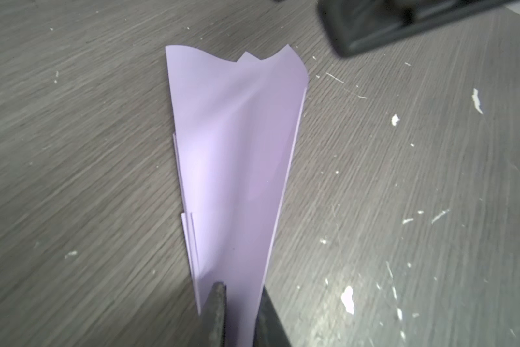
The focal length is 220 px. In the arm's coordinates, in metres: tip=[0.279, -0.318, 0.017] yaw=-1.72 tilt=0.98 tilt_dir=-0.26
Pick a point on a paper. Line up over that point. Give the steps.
Paper: at (236, 102)
Where the gripper would land: (234, 297)
Gap right in the picture: about 0.001 m
Gap up in the picture: about 0.106 m
Picture right, in the arm's axes = (cos(yaw), sin(yaw)) = (cos(-1.72), sin(-1.72)) = (-0.149, -0.989)
Picture up, in the arm's axes = (-sin(yaw), cos(yaw)) = (0.989, -0.149)
Move = gap right * picture right + gap up * picture up = 0.001 * (-0.149, -0.989) + 0.106 * (0.989, -0.149) = (0.105, -0.017) m
Target = tip + move = (0.279, -0.318) + (0.105, -0.017) = (0.384, -0.335) m
Length of the move = sqrt(0.105^2 + (-0.017)^2) = 0.106 m
Already lined up (within 0.02 m)? 0.106 >= 0.02, so no
